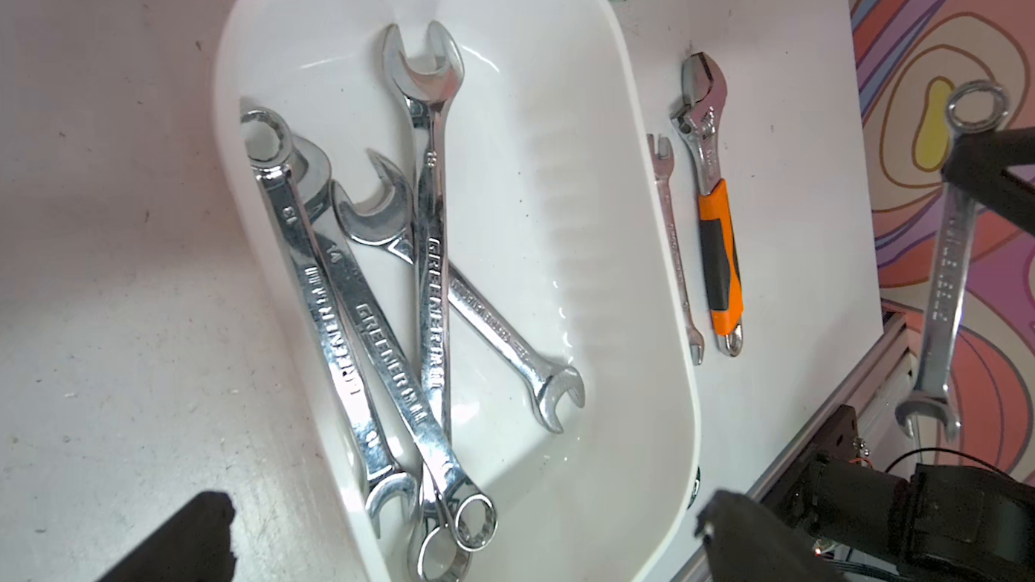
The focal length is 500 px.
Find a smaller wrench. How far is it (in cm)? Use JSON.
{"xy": [389, 481], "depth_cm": 21.1}
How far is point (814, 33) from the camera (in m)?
0.468
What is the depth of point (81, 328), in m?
0.155
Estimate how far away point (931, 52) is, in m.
0.534
